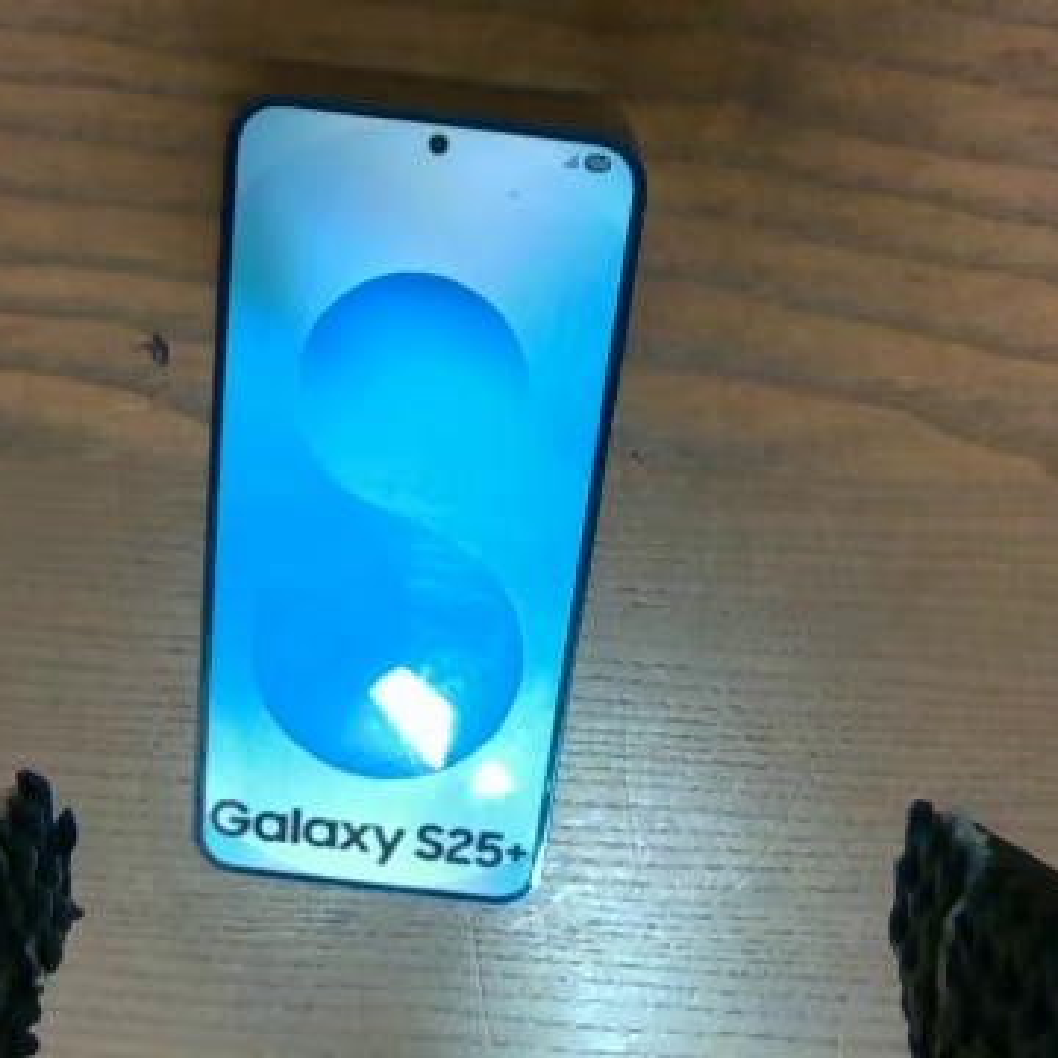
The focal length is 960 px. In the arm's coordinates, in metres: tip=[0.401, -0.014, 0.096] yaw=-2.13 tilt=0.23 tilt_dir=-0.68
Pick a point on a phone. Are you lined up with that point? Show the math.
Phone: pixel (427, 233)
Where the gripper would land: (471, 589)
Gap right in the picture: about -0.008 m
Gap up in the picture: about 0.068 m
Picture right, in the arm's axes = (cos(yaw), sin(yaw)) = (cos(-2.13), sin(-2.13)) = (-0.531, -0.848)
Picture up, in the arm's axes = (-sin(yaw), cos(yaw)) = (0.848, -0.531)
Move = gap right * picture right + gap up * picture up = -0.008 * (-0.531, -0.848) + 0.068 * (0.848, -0.531) = (0.062, -0.029) m
Target = tip + move = (0.401, -0.014) + (0.062, -0.029) = (0.463, -0.043) m
Length of the move = sqrt(0.062^2 + (-0.029)^2) = 0.068 m
Lined up (within 0.02 m)? 0.068 >= 0.02, so no
